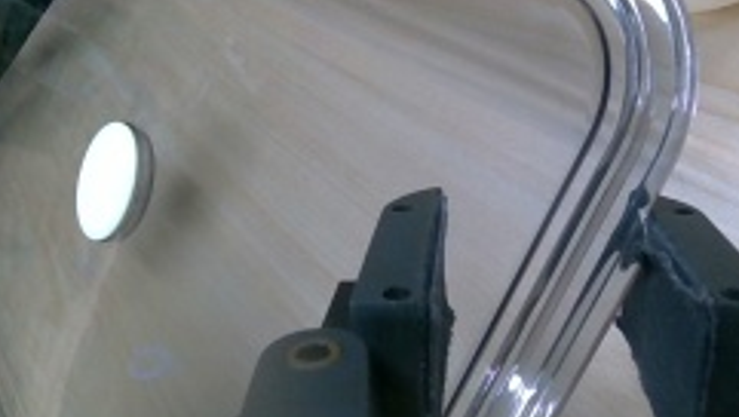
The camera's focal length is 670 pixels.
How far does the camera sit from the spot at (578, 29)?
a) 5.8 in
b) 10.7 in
a

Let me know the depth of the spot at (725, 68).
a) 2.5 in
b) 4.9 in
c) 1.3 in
b

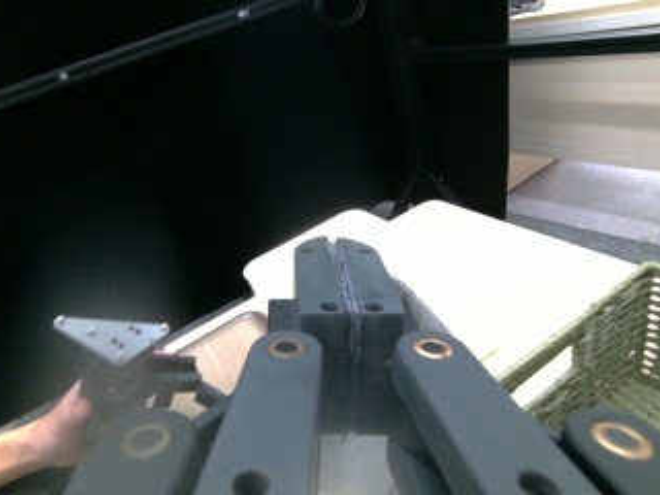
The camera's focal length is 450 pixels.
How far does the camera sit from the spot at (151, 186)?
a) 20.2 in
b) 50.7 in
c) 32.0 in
b

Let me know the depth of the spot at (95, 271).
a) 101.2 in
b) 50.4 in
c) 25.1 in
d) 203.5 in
b

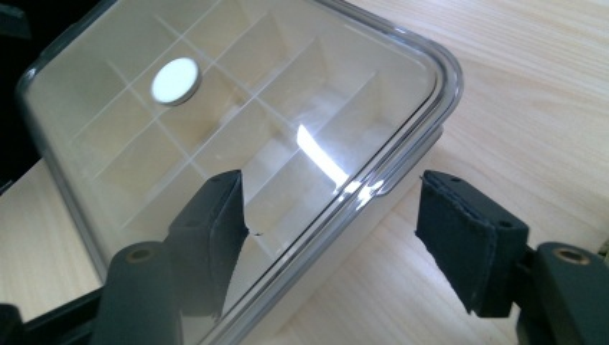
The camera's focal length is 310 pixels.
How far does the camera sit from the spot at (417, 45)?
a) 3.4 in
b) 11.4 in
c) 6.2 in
c

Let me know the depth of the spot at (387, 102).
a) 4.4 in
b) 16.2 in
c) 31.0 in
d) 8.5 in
d

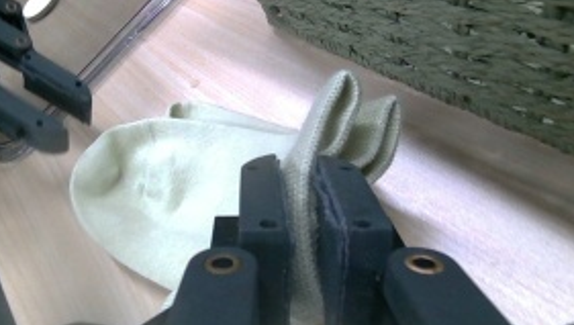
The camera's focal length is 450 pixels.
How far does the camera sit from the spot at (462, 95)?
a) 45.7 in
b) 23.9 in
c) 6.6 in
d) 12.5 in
c

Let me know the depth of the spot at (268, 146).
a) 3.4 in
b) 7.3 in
b

